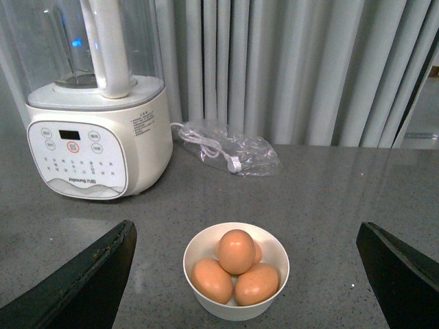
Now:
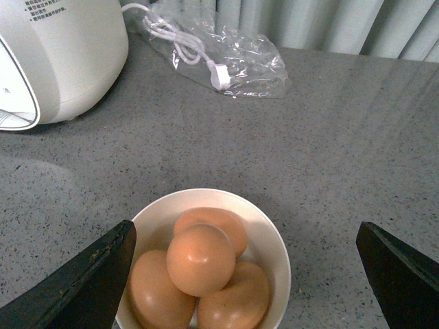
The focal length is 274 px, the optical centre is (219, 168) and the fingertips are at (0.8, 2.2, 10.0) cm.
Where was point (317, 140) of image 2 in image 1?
[304, 200]
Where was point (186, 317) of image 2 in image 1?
[228, 289]
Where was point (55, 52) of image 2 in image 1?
[141, 152]
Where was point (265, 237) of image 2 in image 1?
[273, 249]
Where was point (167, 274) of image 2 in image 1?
[215, 266]
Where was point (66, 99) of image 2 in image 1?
[140, 179]
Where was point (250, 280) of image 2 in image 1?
[265, 268]
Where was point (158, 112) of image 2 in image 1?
[194, 188]
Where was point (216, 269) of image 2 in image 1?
[246, 250]
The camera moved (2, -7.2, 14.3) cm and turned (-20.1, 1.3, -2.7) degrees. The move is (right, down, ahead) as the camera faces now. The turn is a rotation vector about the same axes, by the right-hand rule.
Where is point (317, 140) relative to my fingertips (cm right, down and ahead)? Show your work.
Match in image 1: (304, 200)
Lens distortion: small
Without the rotation = (304, 200) rotated by (20.1, -1.3, 2.7) degrees = (299, 107)
Disparity in y = 107 − 140 = -33 px
Pixels from centre = 107 − 168 = -61 px
Depth = (focal length × move down − pixels from centre × move ahead) ÷ disparity = (274 × (-7.2) − (-61) × 14.3) ÷ (-33) = (-1972.8 − (-872.3)) ÷ (-33) = -1100.5 ÷ (-33) = 33.3 cm
Right of the camera = (x − centre x) × depth ÷ focal length = (317 − 219) × 33.3 ÷ 274 = 11.9 cm
Down from the camera = (y − centre y) × depth ÷ focal length = (140 − 168) × 33.3 ÷ 274 = -3.4 cm
Offset = (right, down, depth) − fingertips = (11.9, -3.4, 33.3) − (0.8, 2.2, 10.0) = (11.1, -5.6, 23.3) cm
Between the fingers? no
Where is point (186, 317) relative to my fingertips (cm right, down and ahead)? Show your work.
Match in image 1: (228, 289)
Lens distortion: small
Without the rotation = (228, 289) rotated by (20.1, -1.3, 2.7) degrees = (218, 186)
Disparity in y = 186 − 317 = -131 px
Pixels from centre = 186 − 168 = 18 px
Depth = (focal length × move down − pixels from centre × move ahead) ÷ disparity = (274 × (-7.2) − 18 × 14.3) ÷ (-131) = (-1972.8 − 257.4) ÷ (-131) = -2230.2 ÷ (-131) = 17.0 cm
Right of the camera = (x − centre x) × depth ÷ focal length = (186 − 219) × 17.0 ÷ 274 = -2.0 cm
Down from the camera = (y − centre y) × depth ÷ focal length = (317 − 168) × 17.0 ÷ 274 = 9.2 cm
Offset = (right, down, depth) − fingertips = (-2.0, 9.2, 17.0) − (0.8, 2.2, 10.0) = (-2.8, 7.0, 7.0) cm
Between the fingers? no
